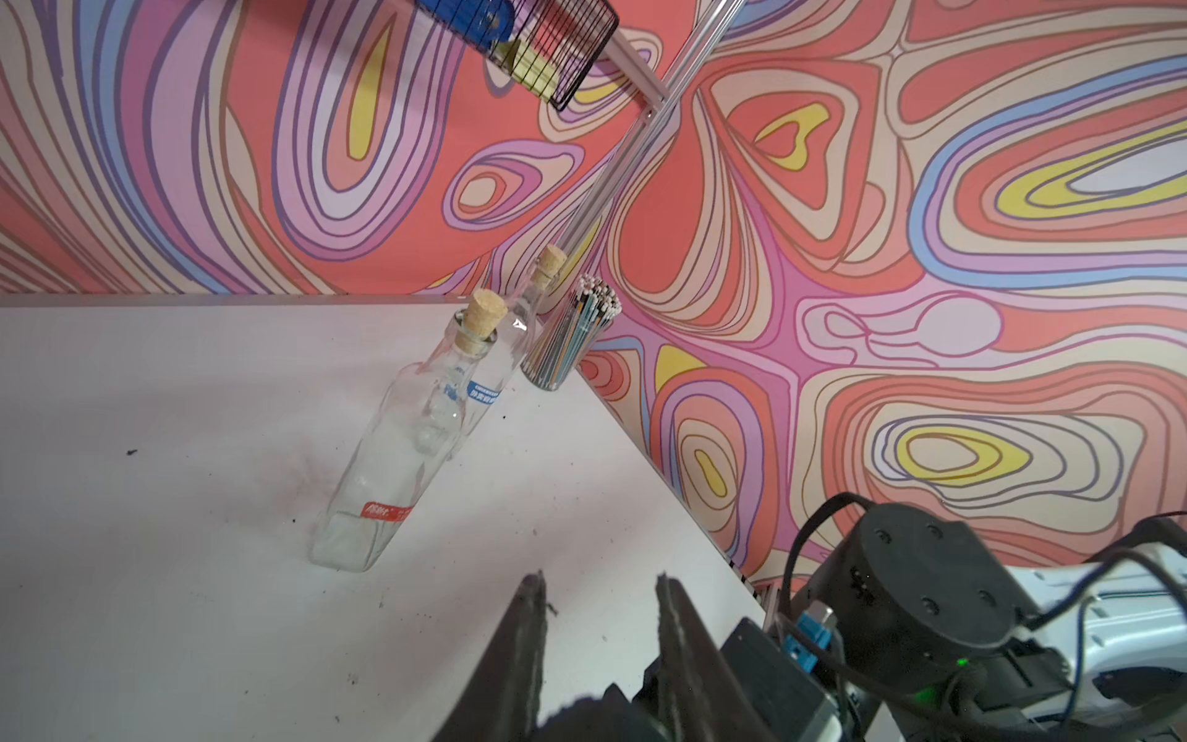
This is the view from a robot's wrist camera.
Q1. What's the minimum gripper opening that fits around the bottle at (414,428) (mm)?
A1. 55

Q2. Given the blue label at (484,395) and the bottle at (414,428), return the one farther from the camera.
A2. blue label

Q3. Work out how far the bottle at (414,428) is from the red label at (377,511). (Unit: mm)
A3. 83

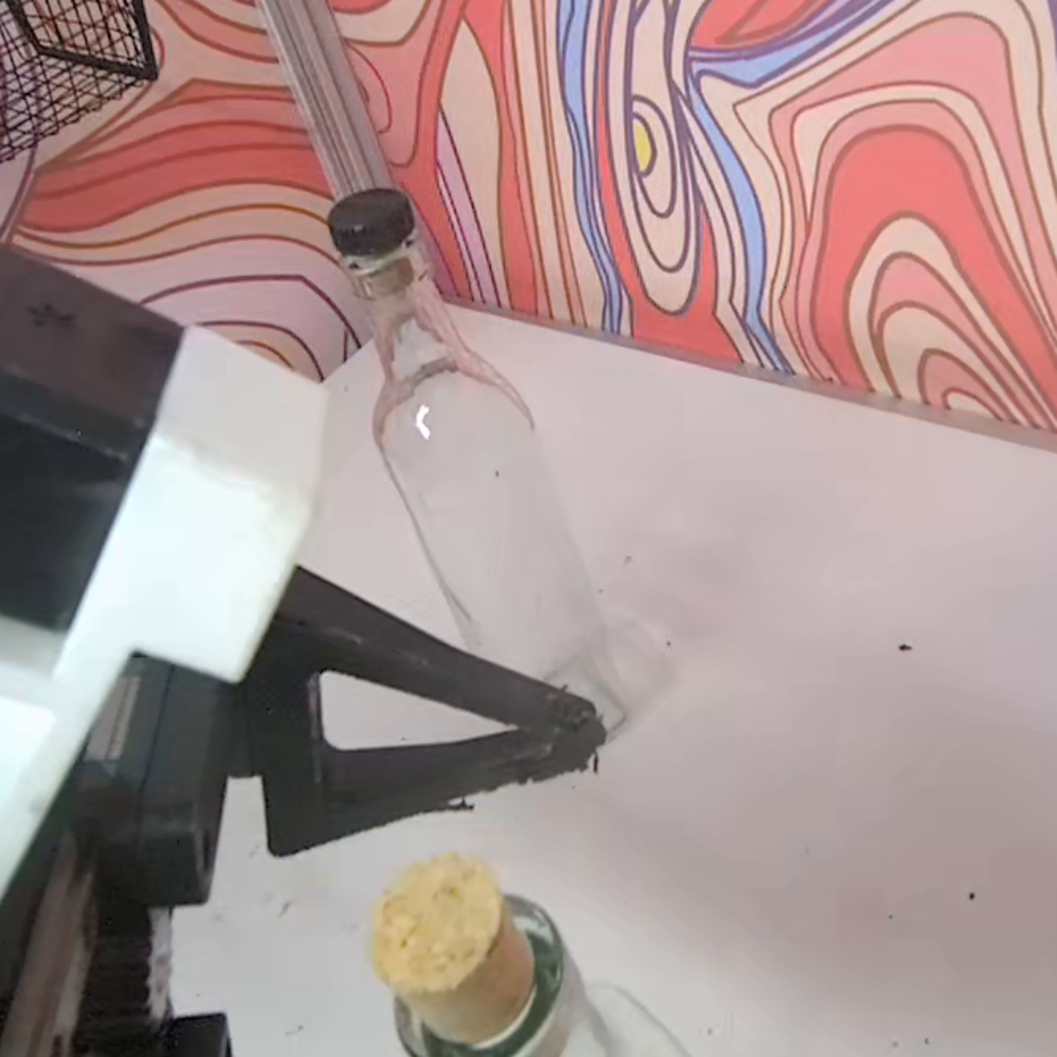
Q4. What's the minimum gripper opening that fits around the cork at (447,950) (mm)?
A4. 22

